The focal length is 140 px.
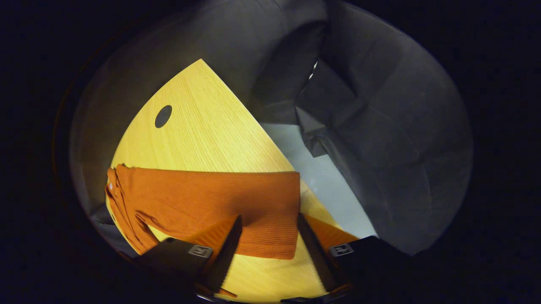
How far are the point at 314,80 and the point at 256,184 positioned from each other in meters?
0.549

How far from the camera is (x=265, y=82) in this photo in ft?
1.405

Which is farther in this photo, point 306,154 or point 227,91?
point 306,154

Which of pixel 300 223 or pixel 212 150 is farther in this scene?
pixel 212 150

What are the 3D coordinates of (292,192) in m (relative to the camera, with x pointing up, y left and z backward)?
(-0.048, -0.024, -0.150)

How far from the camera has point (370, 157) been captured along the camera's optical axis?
0.499 meters

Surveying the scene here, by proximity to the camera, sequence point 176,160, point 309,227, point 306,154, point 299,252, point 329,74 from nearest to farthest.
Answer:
point 309,227
point 299,252
point 176,160
point 329,74
point 306,154

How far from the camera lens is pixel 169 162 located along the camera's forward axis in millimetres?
181

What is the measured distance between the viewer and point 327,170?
0.999 meters

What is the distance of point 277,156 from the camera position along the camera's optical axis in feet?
0.533

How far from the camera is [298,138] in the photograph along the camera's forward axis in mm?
1060

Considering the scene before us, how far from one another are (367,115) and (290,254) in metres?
0.503

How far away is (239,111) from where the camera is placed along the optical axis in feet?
0.601

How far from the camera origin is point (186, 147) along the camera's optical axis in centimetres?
18.2

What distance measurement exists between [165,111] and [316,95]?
1.962 ft

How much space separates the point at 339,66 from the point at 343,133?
1.251 feet

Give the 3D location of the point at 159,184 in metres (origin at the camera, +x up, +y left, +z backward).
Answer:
(-0.058, 0.193, -0.172)

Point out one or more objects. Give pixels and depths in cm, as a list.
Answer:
- table (203, 126): 18.5 cm
